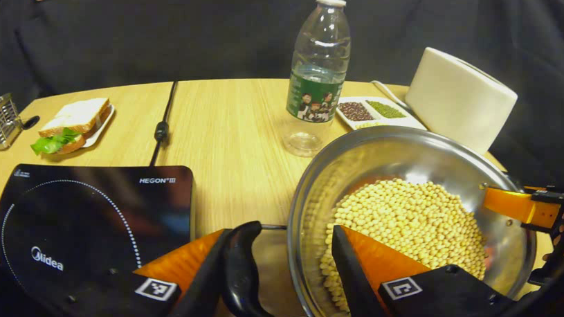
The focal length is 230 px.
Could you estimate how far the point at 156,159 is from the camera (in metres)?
0.22

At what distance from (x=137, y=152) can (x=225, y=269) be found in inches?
8.19

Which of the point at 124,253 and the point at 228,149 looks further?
the point at 228,149

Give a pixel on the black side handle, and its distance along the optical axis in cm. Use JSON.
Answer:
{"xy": [244, 277], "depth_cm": 9.7}

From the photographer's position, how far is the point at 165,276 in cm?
8.0

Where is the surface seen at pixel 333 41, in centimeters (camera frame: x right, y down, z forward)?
(4.6, -11.3, 16.2)

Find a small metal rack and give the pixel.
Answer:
[0,121]

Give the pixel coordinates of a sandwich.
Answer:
[71, 124]

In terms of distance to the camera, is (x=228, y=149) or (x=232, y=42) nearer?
(x=228, y=149)

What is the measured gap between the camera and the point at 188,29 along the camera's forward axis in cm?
37.2

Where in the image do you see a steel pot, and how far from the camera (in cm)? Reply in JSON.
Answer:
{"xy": [389, 152], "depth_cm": 20.7}

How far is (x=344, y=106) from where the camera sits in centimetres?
34.7

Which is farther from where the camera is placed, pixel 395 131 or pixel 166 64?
pixel 166 64

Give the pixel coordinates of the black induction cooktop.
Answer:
(92, 214)

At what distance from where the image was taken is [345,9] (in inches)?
15.75

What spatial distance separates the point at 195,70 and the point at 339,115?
354mm

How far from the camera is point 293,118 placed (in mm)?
222

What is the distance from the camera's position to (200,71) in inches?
18.01

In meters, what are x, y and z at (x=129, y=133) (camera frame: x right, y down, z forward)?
(-0.210, -0.032, 0.251)

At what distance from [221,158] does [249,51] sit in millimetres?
342

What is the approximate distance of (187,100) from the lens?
0.33 m

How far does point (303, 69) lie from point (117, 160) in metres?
0.24

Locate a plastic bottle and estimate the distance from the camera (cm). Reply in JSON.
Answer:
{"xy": [318, 76], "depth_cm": 18.4}
